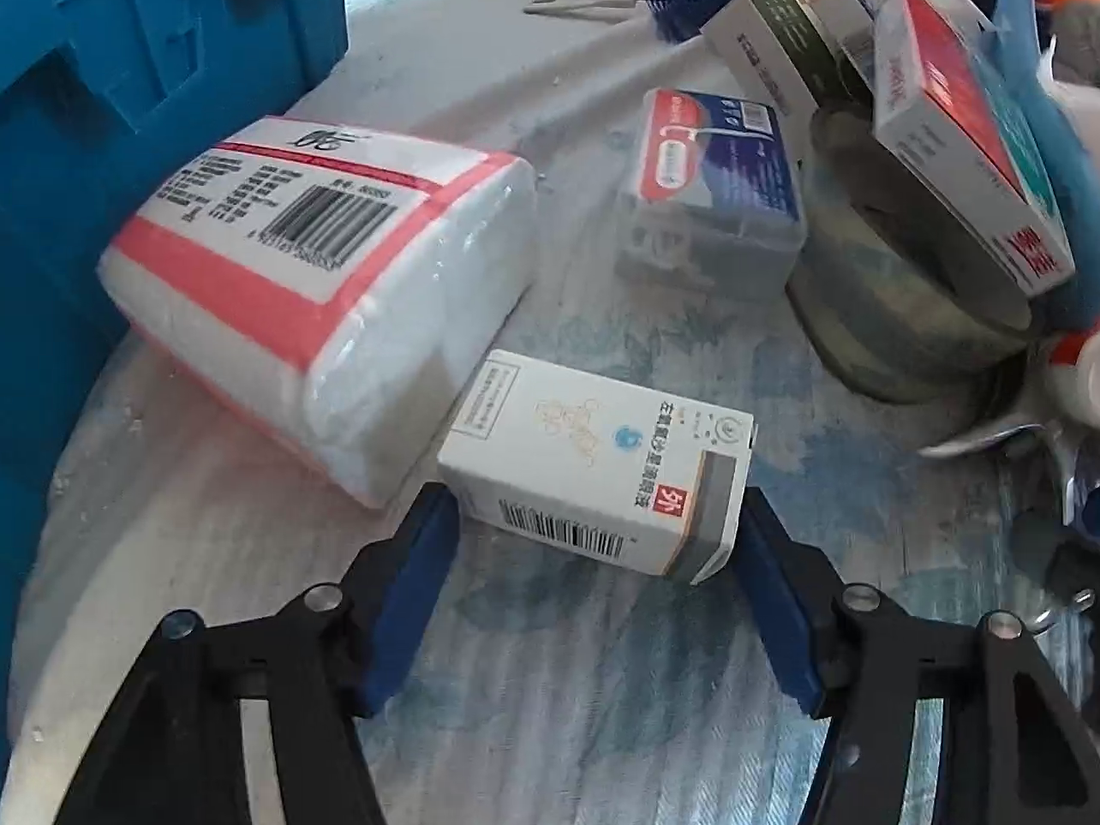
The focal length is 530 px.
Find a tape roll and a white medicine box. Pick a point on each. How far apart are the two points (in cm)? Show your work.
Tape roll: pixel (905, 295), depth ~ 12.6 cm
White medicine box: pixel (597, 457), depth ~ 10.0 cm
Gap in the image plane ~ 9.3 cm
Depth gap = 12.6 - 10.0 = 2.6 cm
Total distance = sqrt(gap in the image plane**2 + depth gap**2) = sqrt(9.3**2 + 2.6**2) = 9.7 cm
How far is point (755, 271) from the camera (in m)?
0.157
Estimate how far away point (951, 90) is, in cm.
9.7
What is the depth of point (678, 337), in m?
0.154
